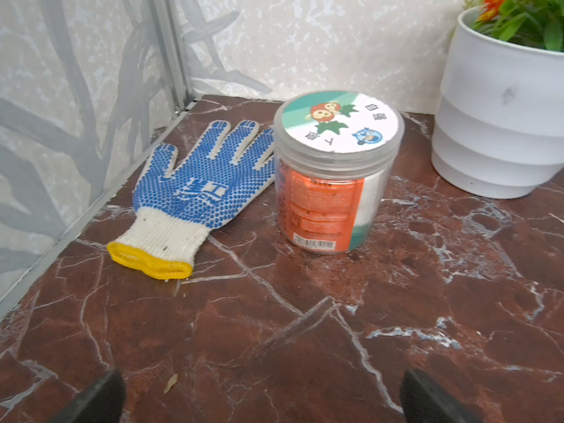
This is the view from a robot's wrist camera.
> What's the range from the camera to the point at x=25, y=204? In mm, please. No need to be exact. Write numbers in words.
Two hundred fifty-seven millimetres.
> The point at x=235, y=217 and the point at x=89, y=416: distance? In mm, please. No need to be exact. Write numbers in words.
One hundred eighty-six millimetres.
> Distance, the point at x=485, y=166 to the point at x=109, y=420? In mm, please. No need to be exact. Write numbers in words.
Two hundred ninety millimetres.
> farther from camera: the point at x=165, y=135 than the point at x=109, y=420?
Yes.
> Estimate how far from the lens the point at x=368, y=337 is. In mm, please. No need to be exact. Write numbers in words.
One hundred eighty-two millimetres.
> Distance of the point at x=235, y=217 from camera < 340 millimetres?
Yes.
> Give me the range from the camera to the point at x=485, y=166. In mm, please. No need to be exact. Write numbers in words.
Two hundred forty-nine millimetres.
